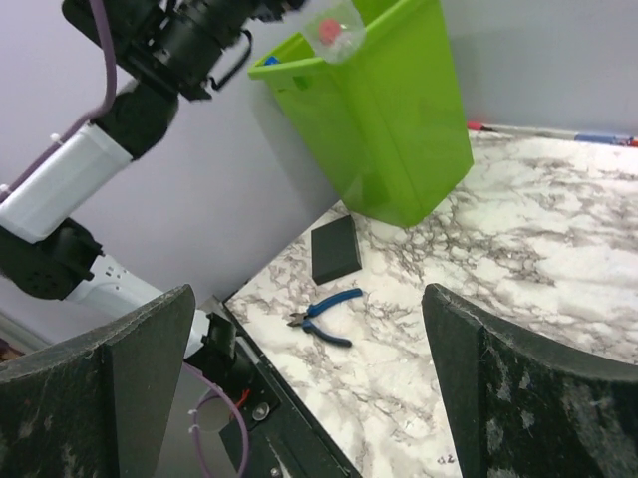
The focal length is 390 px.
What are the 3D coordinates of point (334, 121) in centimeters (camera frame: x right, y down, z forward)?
(2.1, -20.7, 67.4)

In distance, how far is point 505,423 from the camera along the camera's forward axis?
0.081 m

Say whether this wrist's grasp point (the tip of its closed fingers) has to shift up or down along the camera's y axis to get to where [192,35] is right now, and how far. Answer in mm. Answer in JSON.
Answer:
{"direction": "up", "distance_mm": 211}

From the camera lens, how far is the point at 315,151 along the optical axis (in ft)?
2.696

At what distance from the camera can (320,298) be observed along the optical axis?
77.1cm

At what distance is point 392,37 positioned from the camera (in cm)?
59.6

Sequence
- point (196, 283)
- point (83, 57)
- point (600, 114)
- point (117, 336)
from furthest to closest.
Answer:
point (196, 283)
point (600, 114)
point (83, 57)
point (117, 336)

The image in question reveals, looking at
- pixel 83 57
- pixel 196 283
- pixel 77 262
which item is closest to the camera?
pixel 77 262

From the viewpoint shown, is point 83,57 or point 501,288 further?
point 83,57

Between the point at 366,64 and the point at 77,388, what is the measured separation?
597 millimetres

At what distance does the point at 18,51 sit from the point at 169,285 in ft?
1.643

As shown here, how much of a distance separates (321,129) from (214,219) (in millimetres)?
328

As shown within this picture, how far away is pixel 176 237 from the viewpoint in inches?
33.60

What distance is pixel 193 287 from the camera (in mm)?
913

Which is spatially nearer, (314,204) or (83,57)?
(83,57)

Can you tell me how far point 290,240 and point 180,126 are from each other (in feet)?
1.250

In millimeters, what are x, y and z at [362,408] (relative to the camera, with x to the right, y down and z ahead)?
(59, 243, 567)

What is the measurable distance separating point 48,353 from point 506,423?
3.98 inches

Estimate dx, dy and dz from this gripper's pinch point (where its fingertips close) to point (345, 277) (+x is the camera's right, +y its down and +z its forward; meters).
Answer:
(0.052, 0.051, 0.631)

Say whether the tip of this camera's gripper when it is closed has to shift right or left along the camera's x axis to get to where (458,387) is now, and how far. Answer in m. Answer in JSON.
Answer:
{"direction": "right", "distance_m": 0.044}

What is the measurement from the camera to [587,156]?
710mm

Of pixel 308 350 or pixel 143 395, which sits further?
pixel 308 350

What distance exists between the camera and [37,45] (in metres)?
0.611

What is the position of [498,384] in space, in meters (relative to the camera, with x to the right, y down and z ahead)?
(0.038, 0.031, 0.084)

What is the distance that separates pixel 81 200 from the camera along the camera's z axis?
1.428 ft

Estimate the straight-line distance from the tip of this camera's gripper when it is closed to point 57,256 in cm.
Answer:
44.5

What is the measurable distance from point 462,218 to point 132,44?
606mm
